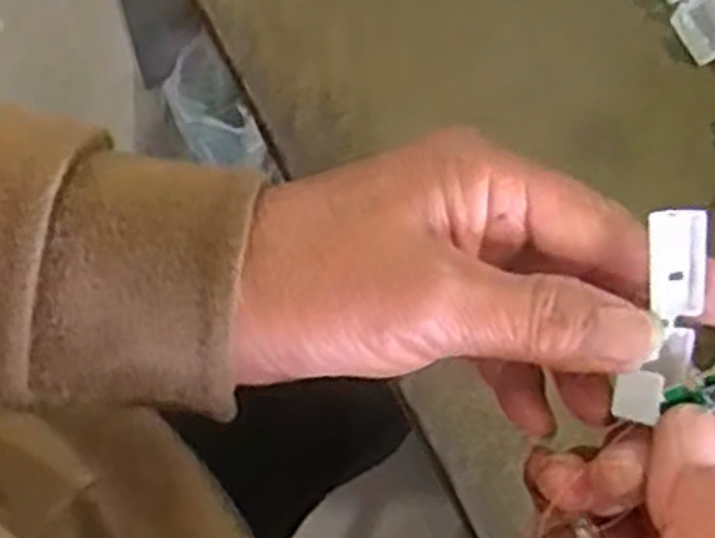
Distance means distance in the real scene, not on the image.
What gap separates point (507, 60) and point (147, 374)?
21.2 cm

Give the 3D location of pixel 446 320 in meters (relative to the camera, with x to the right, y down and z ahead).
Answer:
(0.021, 0.012, 0.234)

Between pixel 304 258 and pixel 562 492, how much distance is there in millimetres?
87

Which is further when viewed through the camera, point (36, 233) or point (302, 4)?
point (302, 4)

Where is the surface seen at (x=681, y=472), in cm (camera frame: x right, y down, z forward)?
(7.6, 4.8, 23.2)

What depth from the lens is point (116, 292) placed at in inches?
9.21

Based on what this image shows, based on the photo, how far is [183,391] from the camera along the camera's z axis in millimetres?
254

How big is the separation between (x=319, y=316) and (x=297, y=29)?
188 mm

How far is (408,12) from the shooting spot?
0.392m

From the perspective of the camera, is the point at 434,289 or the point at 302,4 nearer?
the point at 434,289

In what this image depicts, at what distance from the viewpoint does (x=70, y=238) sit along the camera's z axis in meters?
0.234

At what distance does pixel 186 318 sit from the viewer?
0.762ft

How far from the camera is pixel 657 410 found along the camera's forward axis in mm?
242

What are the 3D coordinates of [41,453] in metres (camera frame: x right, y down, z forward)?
(-0.119, 0.070, 0.363)

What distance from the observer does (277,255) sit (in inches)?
9.22

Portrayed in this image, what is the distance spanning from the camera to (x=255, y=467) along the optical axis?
588 millimetres

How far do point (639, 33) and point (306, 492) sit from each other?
1.096ft

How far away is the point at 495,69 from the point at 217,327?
0.665 feet

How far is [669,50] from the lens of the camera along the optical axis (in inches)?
15.72

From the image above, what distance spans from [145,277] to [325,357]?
48 millimetres

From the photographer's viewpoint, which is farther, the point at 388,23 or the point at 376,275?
the point at 388,23
